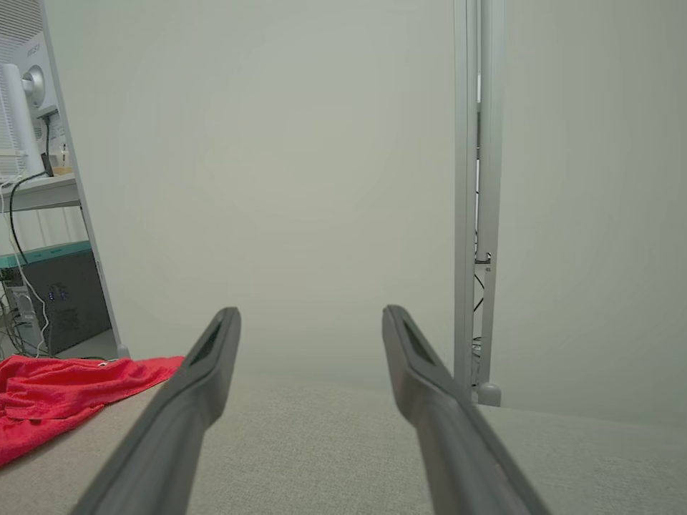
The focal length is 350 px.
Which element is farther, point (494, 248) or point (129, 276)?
point (129, 276)

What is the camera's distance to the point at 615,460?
33.7cm

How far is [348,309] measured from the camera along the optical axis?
727 mm

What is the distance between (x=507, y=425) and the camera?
39.9cm

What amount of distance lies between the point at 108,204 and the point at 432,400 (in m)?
1.039

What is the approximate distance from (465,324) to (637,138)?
376 mm

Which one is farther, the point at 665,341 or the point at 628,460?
the point at 665,341

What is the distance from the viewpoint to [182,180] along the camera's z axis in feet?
2.579

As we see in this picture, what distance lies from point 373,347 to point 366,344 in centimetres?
1.5

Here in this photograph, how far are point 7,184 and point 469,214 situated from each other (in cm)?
141.0

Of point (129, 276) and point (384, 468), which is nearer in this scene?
point (384, 468)

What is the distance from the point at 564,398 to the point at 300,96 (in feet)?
2.342

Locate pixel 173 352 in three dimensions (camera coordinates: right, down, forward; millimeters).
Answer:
(-462, 259, 921)

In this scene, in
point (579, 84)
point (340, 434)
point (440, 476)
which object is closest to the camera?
point (440, 476)

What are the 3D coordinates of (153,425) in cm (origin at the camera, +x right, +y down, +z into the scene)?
(-3.7, 3.3, 6.5)

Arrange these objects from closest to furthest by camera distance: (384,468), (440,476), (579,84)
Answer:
1. (440,476)
2. (384,468)
3. (579,84)

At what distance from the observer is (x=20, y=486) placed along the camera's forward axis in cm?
30.4

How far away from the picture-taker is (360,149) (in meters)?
0.653

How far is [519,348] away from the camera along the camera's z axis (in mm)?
649

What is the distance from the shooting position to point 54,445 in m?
0.363

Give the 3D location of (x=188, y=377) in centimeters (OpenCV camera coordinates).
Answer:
(-3.5, 2.8, 7.8)

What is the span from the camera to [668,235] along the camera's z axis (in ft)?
1.794

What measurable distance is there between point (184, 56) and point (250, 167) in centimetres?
28.0
